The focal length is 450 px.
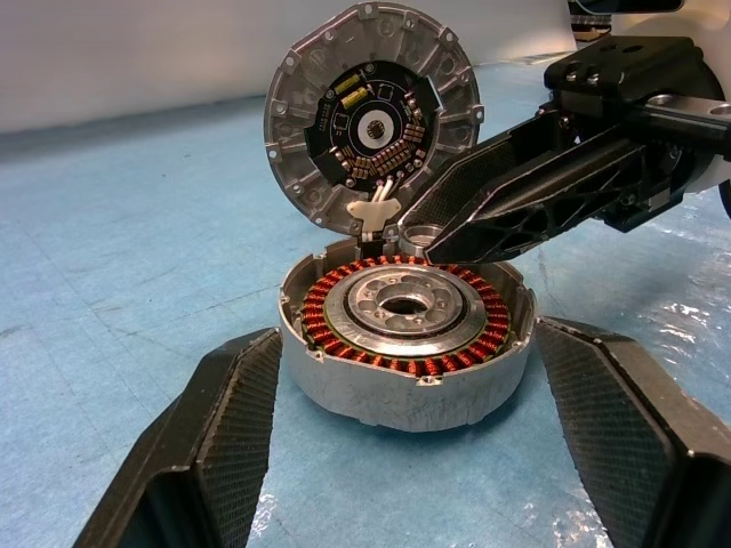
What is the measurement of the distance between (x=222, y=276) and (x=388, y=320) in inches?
4.18

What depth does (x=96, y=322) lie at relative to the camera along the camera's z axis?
0.194 meters

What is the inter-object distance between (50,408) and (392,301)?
12.4cm

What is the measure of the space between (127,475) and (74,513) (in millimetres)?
86

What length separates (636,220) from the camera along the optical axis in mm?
154

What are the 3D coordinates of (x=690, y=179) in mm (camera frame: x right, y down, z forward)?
(107, -33, 149)

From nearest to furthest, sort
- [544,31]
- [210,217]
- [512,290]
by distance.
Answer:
1. [512,290]
2. [210,217]
3. [544,31]

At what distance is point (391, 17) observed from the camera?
15.5 centimetres

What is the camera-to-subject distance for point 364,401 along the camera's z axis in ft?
0.438

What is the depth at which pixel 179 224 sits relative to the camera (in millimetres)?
271

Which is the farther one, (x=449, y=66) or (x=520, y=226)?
(x=449, y=66)

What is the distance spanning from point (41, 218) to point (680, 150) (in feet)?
1.094

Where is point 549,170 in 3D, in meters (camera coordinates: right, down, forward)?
(0.055, -0.033, 0.137)

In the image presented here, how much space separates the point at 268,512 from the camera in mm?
124

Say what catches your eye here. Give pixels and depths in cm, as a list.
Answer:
- housing (406, 332): 14.7 cm

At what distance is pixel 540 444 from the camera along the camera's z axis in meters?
0.143

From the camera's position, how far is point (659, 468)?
6.3cm

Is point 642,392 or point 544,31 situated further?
point 544,31
